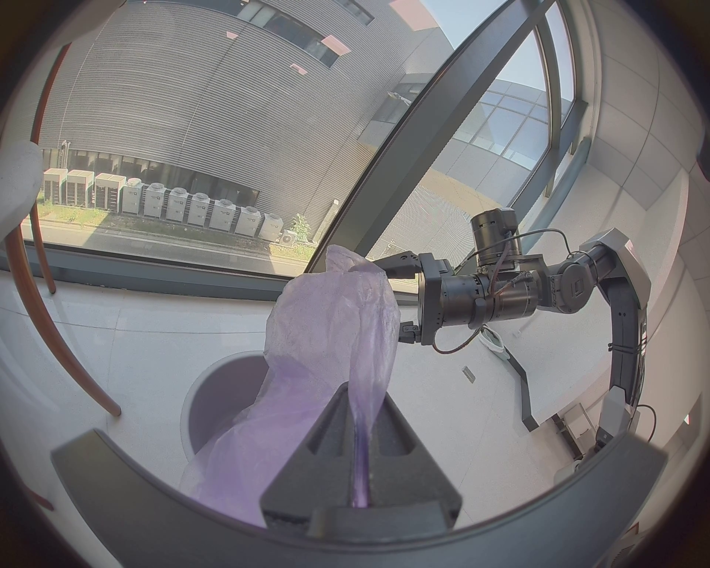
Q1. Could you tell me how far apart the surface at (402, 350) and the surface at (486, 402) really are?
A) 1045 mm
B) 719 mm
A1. B

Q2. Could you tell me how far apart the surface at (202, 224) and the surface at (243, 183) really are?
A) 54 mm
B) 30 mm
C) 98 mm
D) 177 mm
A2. D

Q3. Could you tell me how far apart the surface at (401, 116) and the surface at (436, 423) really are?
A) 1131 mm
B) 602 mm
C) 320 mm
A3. A

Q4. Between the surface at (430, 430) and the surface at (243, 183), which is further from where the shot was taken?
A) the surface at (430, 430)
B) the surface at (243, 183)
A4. A

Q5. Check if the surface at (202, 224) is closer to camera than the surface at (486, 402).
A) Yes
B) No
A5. A

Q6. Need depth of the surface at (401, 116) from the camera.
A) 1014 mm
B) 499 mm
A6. B

